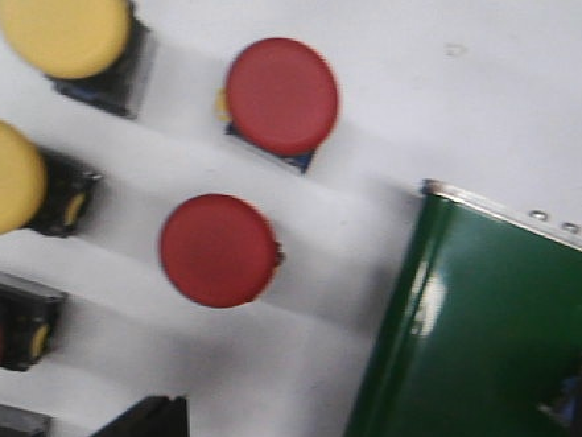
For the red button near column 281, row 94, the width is 3.7 centimetres.
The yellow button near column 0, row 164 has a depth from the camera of 20.2 centimetres.
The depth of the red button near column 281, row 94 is 21.6 centimetres.
